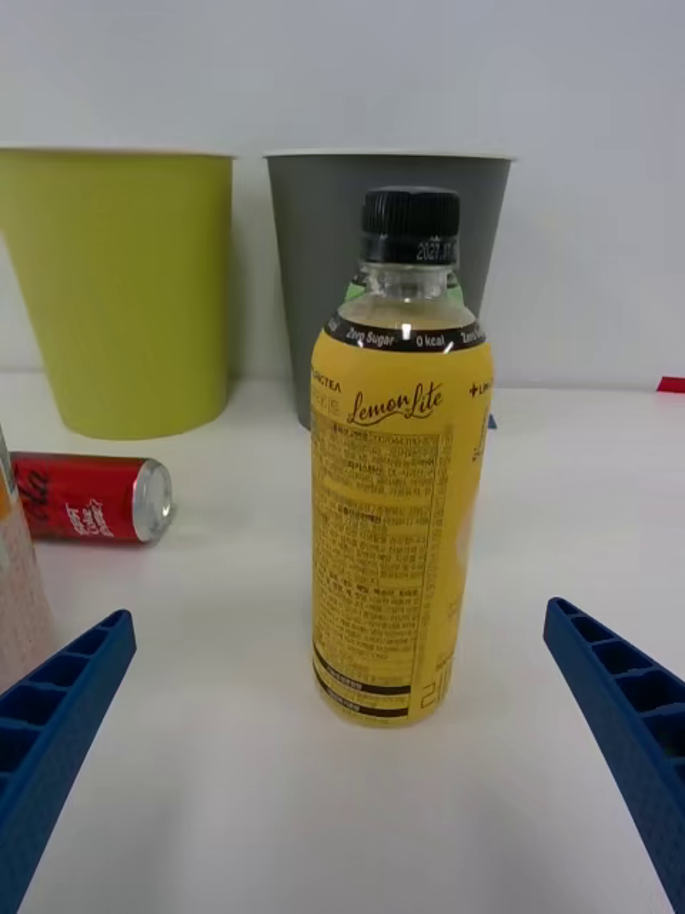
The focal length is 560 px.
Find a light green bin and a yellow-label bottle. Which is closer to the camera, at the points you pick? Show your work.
Light green bin: at (122, 286), depth ≈ 43.5 cm
Yellow-label bottle: at (394, 499), depth ≈ 18.5 cm
Depths: 18.5 < 43.5
Answer: yellow-label bottle
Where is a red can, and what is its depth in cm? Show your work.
Location: (89, 496)
Edges: (89, 542), (94, 455)
Apparent size = sqrt((94 - 89)^2 + (542 - 455)^2) = 87 px
Physical size ≈ 5.5 cm
Distance from the camera = focal length * physical size / apparent size = 560 * 5.5 / 87 = 35.4 cm
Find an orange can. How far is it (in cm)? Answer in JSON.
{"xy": [23, 586], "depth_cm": 23.9}
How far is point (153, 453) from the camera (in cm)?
47.9
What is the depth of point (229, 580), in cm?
33.0
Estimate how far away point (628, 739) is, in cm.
10.0
